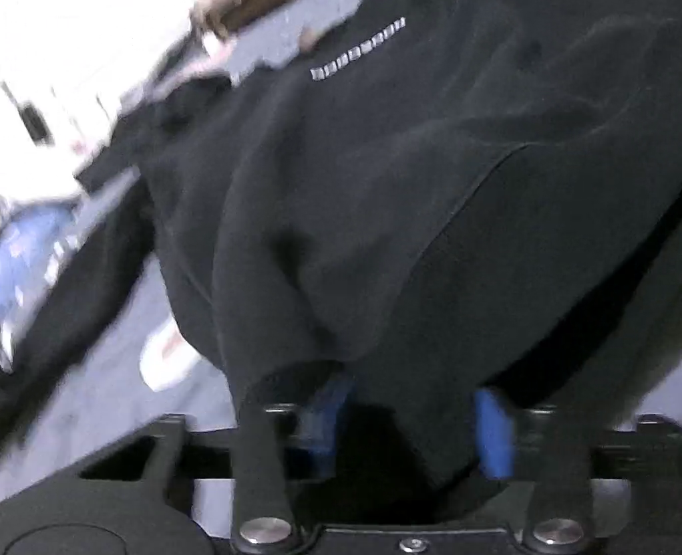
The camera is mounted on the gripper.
| distant one of the surface at <546, 551>, the surface at <131, 422> | the surface at <131, 422> |
| the surface at <224, 140> depth from viewpoint | 1.6 feet |
| spatial distance the surface at <546, 551> to the surface at <178, 45> | 5.9 feet |
| depth to the surface at <165, 4> | 5.1 feet |
| the surface at <178, 45> distance from lens | 5.1 feet |
| estimated depth of the surface at <57, 33> | 5.0 feet |
